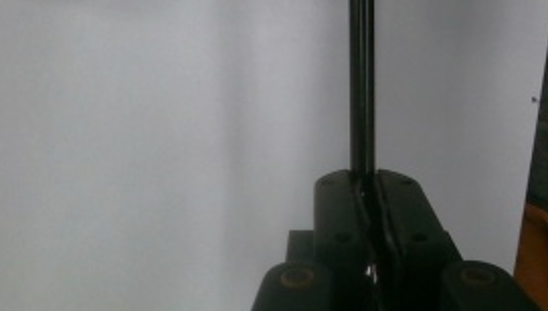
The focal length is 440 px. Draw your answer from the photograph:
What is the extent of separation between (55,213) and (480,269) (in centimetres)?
12.6

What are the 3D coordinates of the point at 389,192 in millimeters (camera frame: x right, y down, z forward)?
(26, 8, 95)

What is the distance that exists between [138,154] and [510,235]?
0.434 ft

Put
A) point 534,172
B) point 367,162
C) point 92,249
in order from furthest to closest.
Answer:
point 534,172 → point 92,249 → point 367,162

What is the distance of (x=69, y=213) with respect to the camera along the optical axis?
144 millimetres

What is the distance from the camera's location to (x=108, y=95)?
147 mm

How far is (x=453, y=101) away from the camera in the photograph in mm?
153

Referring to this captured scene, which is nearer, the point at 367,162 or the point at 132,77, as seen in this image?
the point at 367,162

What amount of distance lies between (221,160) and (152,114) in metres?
0.026

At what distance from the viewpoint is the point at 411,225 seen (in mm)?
82

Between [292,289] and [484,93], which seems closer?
[292,289]

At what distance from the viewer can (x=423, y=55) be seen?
0.502 ft

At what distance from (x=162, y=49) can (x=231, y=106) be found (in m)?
0.028

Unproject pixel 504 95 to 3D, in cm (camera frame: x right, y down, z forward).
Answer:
(8.4, -2.2, 15.4)

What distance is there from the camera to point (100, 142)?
0.146 metres

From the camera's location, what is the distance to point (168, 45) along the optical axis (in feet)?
0.489

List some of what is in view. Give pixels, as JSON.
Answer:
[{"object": "rod", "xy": [358, 59]}]

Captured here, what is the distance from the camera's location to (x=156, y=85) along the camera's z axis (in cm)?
14.8
